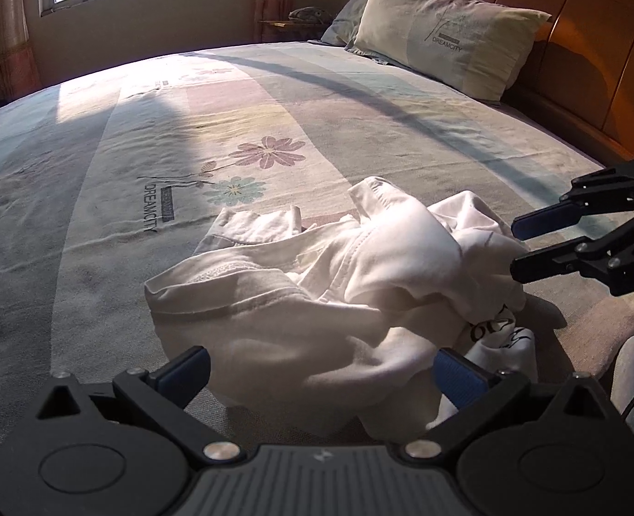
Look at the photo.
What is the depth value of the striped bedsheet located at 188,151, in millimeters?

~464 millimeters

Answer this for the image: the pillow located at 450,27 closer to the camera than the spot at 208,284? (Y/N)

N

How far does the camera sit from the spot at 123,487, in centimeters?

~4.3 centimeters

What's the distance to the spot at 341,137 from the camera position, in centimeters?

~51.7 centimeters

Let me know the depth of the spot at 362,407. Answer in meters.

~0.175 meters

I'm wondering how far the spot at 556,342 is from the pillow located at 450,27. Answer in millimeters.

~922 millimeters

